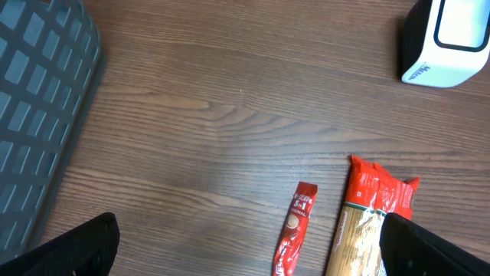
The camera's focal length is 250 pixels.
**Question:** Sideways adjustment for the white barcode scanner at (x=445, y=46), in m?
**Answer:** 0.259 metres right

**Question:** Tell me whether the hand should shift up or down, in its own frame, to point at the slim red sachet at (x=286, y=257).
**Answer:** Down

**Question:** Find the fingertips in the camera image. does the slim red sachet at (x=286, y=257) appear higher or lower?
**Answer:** Lower

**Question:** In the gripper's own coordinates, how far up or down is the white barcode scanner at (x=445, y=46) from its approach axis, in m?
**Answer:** 0.039 metres up

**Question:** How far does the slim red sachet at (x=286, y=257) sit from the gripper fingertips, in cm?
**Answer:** Around 24.3 centimetres

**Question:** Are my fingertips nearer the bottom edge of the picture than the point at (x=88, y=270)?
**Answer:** No

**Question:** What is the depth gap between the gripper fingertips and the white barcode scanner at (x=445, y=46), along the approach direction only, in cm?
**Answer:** Around 27.2 centimetres

